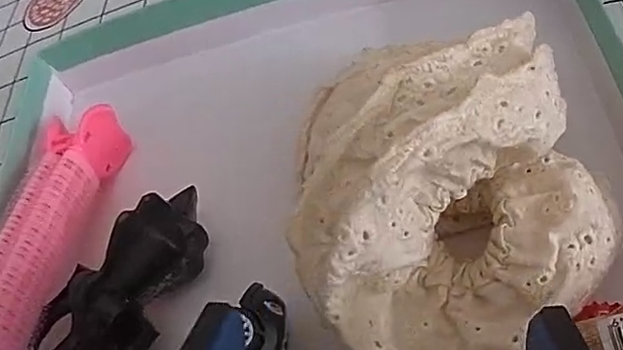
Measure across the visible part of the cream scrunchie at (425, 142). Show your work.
Real span ≈ 7.6 cm
Opposite edges: (297, 267), (567, 157)
Span in the image = sqrt((567 - 297)^2 + (267 - 157)^2) = 292 px
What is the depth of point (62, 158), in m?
0.193
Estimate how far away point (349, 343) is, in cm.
13.6
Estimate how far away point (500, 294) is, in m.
0.143
